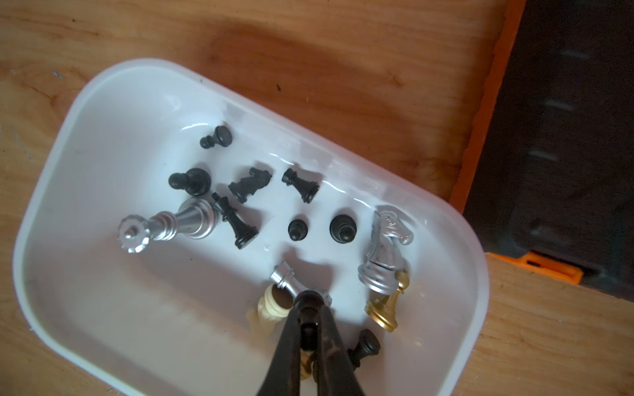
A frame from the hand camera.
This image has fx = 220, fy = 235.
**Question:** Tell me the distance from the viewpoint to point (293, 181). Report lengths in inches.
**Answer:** About 6.8 in from the camera.

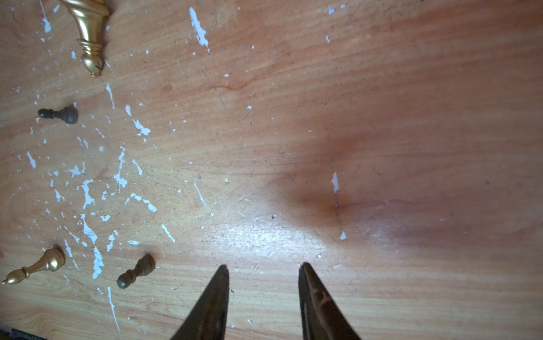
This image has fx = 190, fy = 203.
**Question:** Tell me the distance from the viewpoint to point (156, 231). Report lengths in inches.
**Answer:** About 7.0 in from the camera.

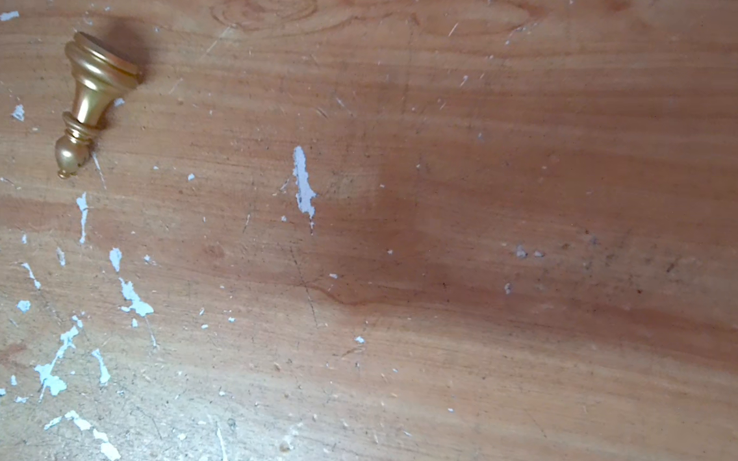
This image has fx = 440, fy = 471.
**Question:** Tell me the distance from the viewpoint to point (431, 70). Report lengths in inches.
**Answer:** About 7.6 in from the camera.

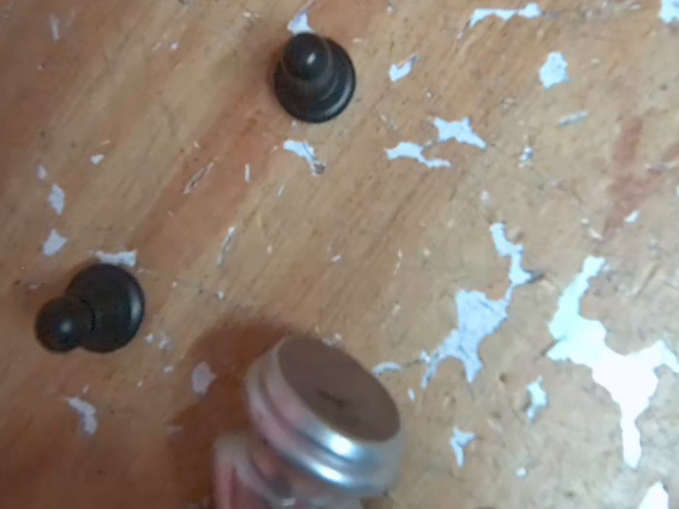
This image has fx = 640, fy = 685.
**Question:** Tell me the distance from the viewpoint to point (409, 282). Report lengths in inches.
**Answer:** About 4.9 in from the camera.

